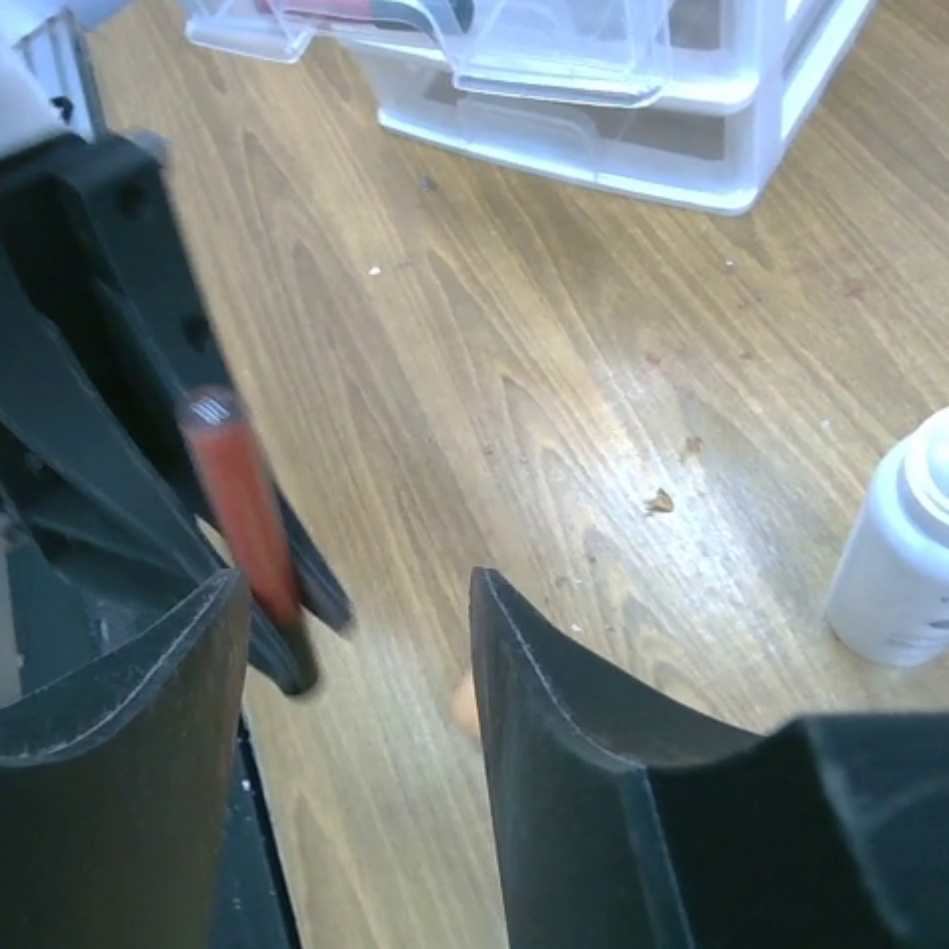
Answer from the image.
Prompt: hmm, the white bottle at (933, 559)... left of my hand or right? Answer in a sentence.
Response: Aligning the TCP with the white bottle at (933, 559) requires a shift to the right.

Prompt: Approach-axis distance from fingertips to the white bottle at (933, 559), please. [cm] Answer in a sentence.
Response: Ignoring sideways offset, the white bottle at (933, 559) is ahead of the fingertips along the tool axis by 2.4 centimeters.

